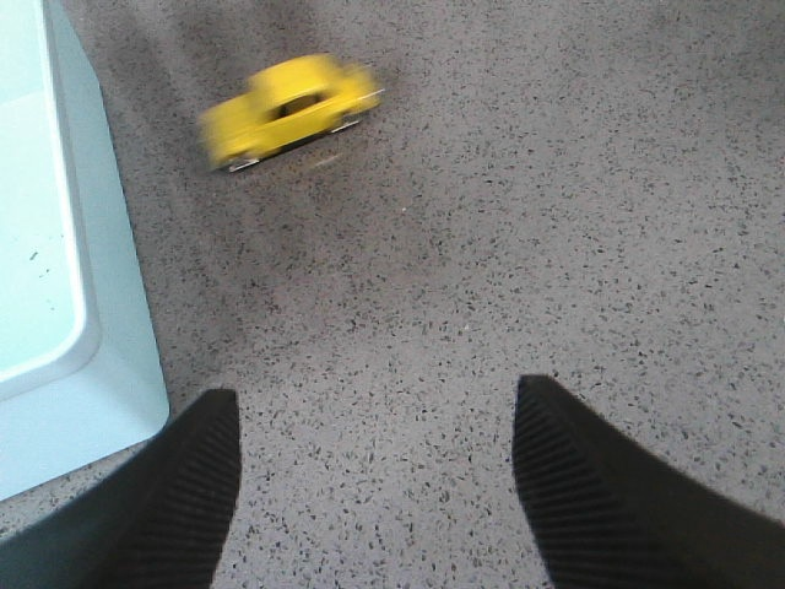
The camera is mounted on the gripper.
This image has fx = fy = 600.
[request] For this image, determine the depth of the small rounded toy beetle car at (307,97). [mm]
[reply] 369 millimetres.
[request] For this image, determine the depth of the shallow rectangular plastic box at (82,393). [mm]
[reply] 232 millimetres.
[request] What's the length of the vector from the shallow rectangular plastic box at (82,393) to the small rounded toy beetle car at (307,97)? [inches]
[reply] 8.5 inches.
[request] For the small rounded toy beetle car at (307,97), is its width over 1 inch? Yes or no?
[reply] Yes.
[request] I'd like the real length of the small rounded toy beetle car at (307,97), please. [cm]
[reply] 12.4 centimetres.
